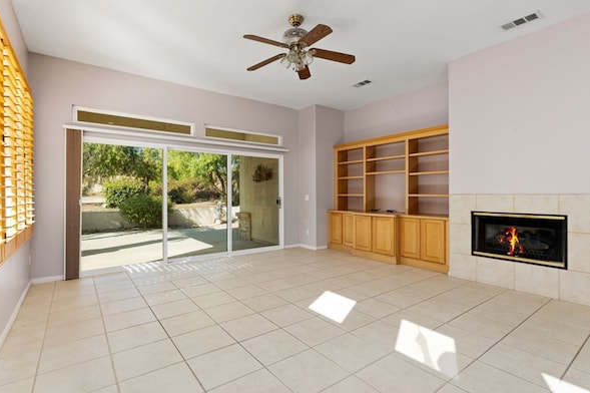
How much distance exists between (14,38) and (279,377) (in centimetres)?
433

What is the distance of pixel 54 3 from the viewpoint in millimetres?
3145

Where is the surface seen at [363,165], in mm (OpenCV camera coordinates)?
(1467, -658, 6527)

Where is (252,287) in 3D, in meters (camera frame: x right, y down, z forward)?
(-0.56, 1.21, 4.02)

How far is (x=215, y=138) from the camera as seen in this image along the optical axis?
571cm

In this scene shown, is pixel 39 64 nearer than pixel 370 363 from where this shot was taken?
No

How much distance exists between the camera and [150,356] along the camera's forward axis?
7.57ft

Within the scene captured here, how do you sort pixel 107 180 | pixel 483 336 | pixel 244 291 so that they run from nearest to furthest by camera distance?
1. pixel 483 336
2. pixel 244 291
3. pixel 107 180

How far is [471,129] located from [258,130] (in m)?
3.88

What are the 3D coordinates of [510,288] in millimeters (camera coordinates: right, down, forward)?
(2791, 1190, 3931)

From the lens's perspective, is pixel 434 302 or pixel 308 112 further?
pixel 308 112

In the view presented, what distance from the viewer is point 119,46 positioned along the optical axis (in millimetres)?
3983

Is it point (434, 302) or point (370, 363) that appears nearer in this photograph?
point (370, 363)

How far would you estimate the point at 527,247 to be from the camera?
3878 mm

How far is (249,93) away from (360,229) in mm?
3428

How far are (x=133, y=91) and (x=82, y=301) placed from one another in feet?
10.6

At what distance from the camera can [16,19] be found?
3.36m

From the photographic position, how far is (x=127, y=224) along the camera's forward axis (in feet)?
15.9

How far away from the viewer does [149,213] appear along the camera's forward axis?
503 cm

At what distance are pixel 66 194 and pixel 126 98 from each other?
1.73 meters

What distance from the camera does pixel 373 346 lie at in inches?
96.4

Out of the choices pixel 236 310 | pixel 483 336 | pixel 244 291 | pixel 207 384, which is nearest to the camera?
pixel 207 384

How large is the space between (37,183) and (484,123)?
6.24 m
